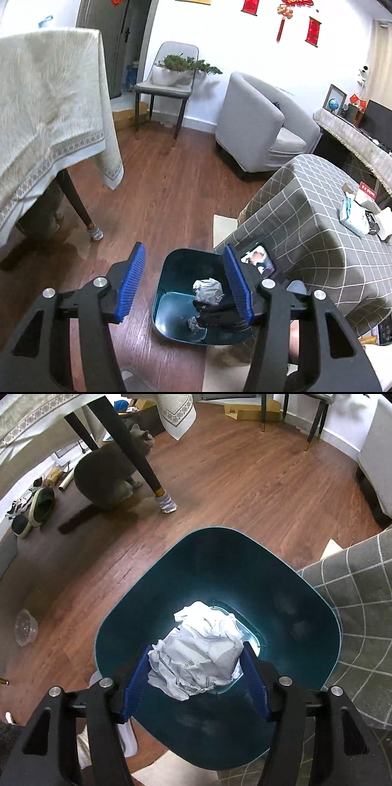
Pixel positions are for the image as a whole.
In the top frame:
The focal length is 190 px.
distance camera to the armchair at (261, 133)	0.984 m.
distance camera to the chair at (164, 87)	1.145 m.
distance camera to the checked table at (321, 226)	0.243 m.
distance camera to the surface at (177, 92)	1.121 m.
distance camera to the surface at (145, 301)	0.551 m.
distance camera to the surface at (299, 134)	1.281 m.
